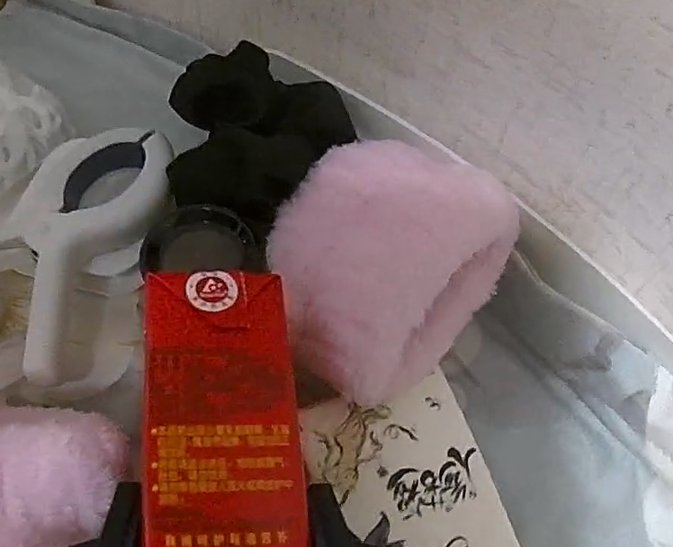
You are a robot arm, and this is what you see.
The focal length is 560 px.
pixel of the red drink carton: x=220, y=397
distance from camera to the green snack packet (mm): not found
